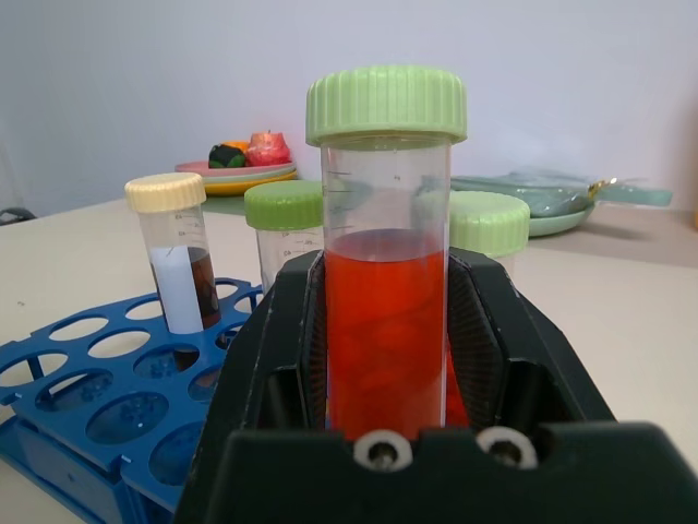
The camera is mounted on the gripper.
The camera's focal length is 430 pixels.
> How far is the point at (408, 285) from me, looking through this camera? A rough figure will do.
9 cm
> Compute the norm of the vector from the red tube at (386, 318) to the point at (32, 440). A rough figure will do.
16 cm
> What's the distance to the point at (502, 414) from the camera position? A rough figure will do.
7 cm
> Depth reading at the point at (32, 440)? A rough figure will do.
16 cm
> whats closer to the camera the point at (184, 386) or the point at (465, 290)
the point at (465, 290)
> The red tube at (386, 318) or the point at (158, 342): which one is farther away from the camera?
the point at (158, 342)
